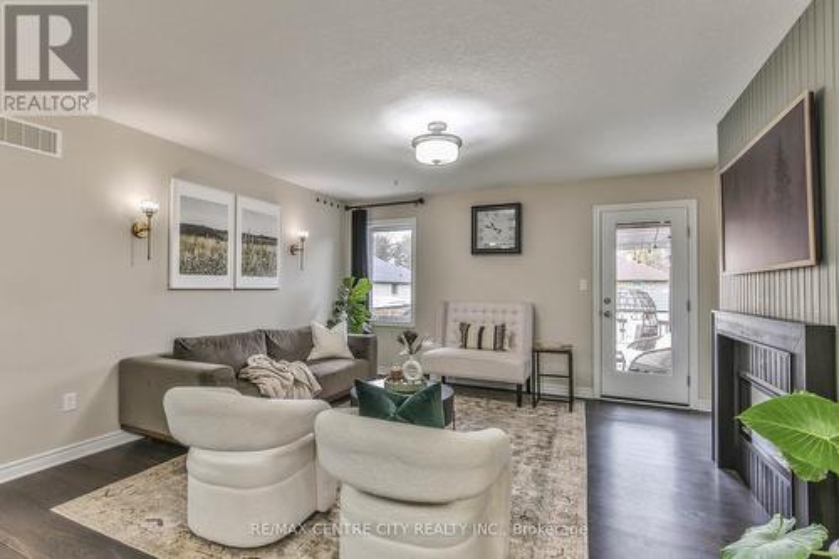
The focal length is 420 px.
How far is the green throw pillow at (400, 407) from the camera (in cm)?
164.6
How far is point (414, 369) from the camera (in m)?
3.125
